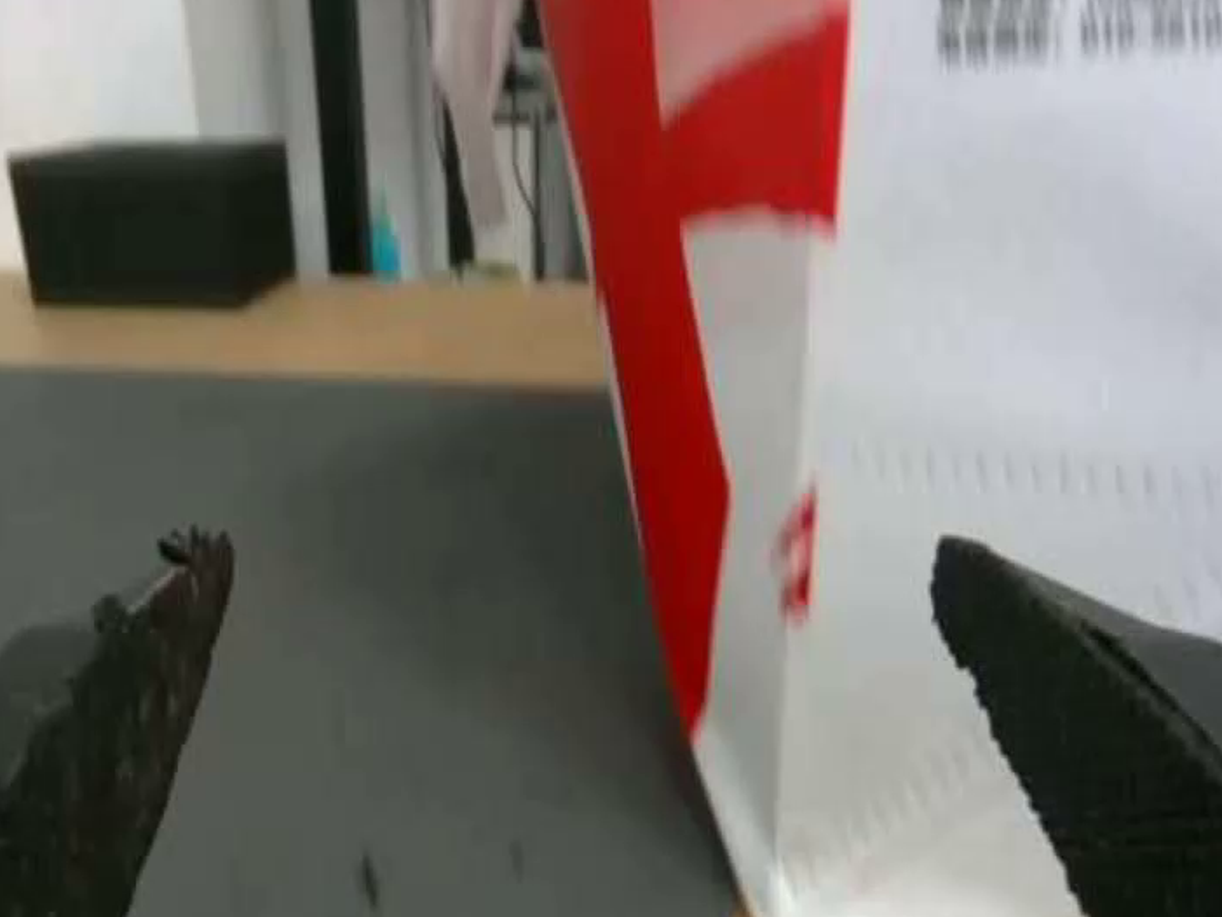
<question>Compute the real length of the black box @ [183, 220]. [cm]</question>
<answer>~23.1 cm.</answer>
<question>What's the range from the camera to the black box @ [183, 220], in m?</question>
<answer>~0.711 m.</answer>
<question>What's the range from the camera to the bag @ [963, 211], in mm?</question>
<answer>~173 mm.</answer>
